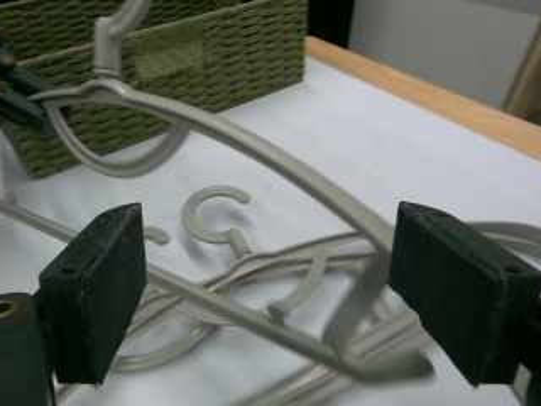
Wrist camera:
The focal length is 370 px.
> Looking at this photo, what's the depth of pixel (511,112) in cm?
137.6 cm.
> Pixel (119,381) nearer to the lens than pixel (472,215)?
Yes.
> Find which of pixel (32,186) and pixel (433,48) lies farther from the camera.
Pixel (433,48).
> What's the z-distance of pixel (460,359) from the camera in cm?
8.0 cm.
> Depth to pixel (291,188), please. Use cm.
36.1 cm.
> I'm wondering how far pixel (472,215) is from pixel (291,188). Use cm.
15.7 cm.
